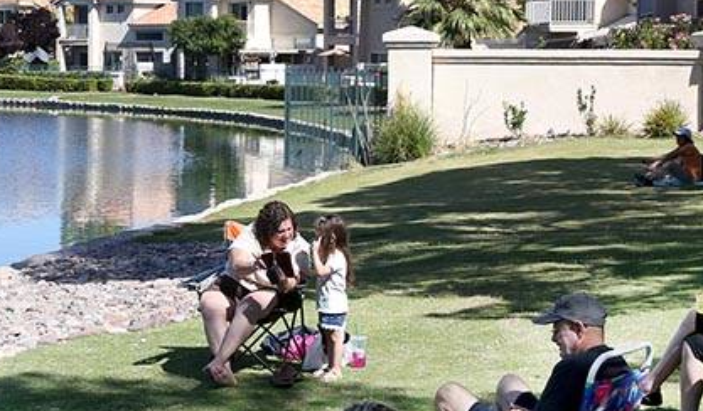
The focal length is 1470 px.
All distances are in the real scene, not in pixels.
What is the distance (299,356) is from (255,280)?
58 cm

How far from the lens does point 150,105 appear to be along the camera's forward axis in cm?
7663

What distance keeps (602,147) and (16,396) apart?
20.7m

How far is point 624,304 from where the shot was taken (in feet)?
39.4

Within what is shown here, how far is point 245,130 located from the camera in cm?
6071

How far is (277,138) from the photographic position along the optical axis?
2178 inches

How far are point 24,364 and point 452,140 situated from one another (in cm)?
2147

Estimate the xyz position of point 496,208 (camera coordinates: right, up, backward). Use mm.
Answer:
(1928, -38, -20145)

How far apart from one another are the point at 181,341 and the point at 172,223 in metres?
11.6

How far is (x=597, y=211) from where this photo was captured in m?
18.5

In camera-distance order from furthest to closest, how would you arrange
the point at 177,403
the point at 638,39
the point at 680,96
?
the point at 638,39 → the point at 680,96 → the point at 177,403

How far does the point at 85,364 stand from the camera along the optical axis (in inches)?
425

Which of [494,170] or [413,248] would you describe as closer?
[413,248]

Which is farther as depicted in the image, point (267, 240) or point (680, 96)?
point (680, 96)

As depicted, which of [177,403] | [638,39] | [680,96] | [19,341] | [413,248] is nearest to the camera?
[177,403]

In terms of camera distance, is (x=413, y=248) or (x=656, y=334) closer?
(x=656, y=334)

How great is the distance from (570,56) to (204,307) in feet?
77.1

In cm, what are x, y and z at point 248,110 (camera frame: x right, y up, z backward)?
(-490, 453, -7003)

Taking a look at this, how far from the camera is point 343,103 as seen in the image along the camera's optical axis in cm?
3289

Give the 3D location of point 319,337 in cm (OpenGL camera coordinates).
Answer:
(-21, -88, -980)

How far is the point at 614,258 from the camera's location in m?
14.5

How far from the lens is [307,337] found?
32.2 feet

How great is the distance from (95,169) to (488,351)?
3240 cm
